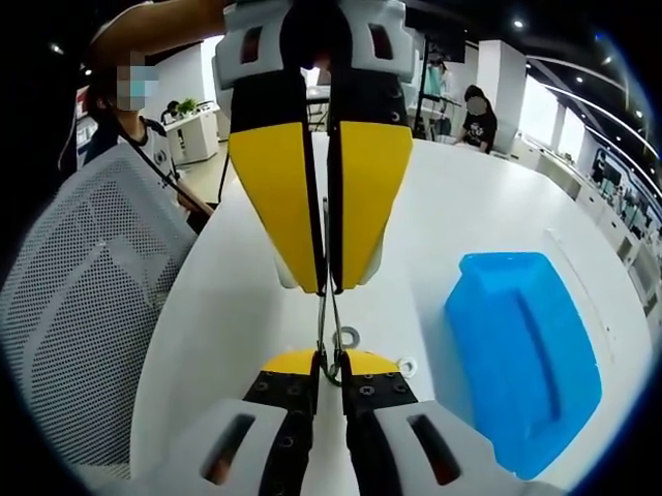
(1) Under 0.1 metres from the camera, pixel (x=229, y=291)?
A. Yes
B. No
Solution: B. No
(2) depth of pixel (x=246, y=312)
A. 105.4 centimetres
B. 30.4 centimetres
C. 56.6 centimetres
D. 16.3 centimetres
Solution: D. 16.3 centimetres
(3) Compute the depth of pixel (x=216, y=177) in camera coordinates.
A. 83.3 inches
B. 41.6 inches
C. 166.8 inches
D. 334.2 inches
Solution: A. 83.3 inches
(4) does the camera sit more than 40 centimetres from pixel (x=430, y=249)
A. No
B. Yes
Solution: A. No
